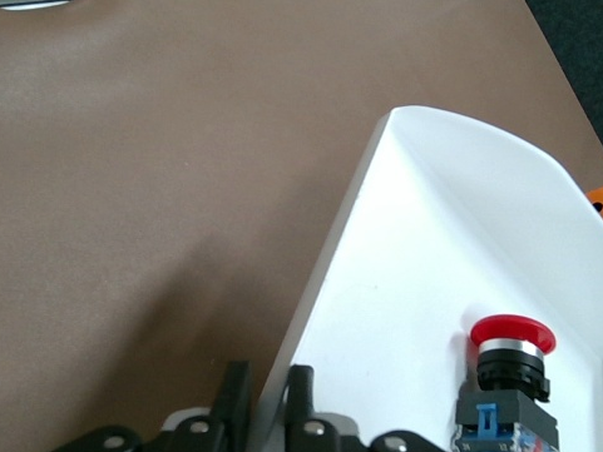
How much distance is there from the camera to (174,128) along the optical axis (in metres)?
0.351

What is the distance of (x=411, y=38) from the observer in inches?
26.69

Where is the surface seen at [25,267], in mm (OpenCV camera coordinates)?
(-146, 22, 254)

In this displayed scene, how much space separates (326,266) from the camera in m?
0.190

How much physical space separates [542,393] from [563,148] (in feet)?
2.944

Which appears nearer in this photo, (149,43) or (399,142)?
(399,142)

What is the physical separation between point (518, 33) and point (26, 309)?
1.124 meters

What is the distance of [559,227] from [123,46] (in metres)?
0.313

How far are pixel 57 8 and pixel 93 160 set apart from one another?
11.1 cm

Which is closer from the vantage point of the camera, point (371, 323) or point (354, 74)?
point (371, 323)

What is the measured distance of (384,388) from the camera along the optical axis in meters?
0.202

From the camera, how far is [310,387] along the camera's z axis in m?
0.144

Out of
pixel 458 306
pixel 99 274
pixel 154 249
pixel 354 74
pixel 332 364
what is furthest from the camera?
pixel 354 74

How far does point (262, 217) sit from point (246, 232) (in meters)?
0.022

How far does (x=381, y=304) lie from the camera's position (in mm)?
223

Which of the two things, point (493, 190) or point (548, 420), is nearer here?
point (548, 420)

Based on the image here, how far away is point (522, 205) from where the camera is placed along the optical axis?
0.283 meters

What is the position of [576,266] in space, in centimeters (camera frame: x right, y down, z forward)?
(16.6, 2.4, 29.3)

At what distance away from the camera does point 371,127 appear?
52.9cm

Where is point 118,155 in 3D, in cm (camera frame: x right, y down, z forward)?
(-11.8, -4.5, 31.3)

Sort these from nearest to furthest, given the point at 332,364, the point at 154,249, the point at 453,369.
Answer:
1. the point at 332,364
2. the point at 453,369
3. the point at 154,249

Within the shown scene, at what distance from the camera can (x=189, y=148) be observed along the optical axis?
353 mm
